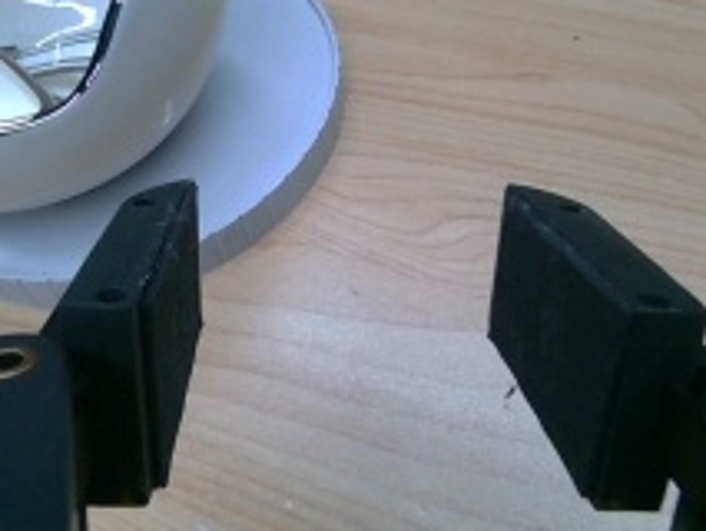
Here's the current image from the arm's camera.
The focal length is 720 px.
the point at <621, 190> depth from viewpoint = 23.0 cm
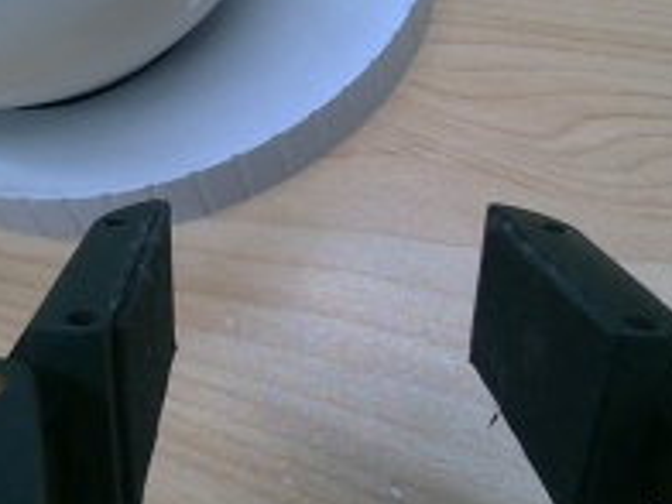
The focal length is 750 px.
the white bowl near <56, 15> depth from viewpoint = 13.1 cm
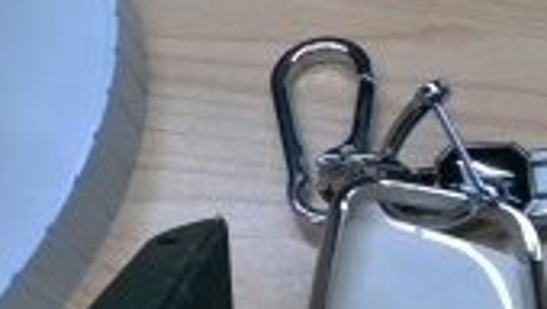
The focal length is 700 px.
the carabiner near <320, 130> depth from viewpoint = 14.8 cm
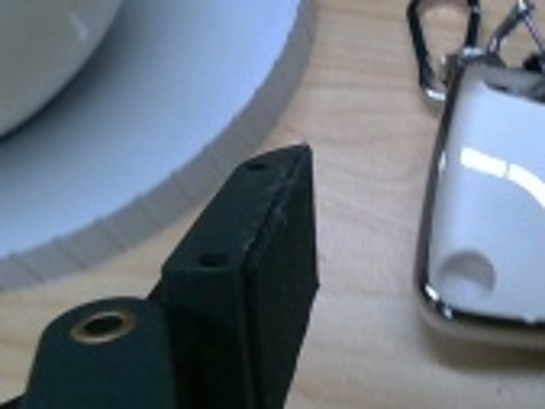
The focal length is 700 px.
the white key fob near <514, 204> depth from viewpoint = 15.1 cm
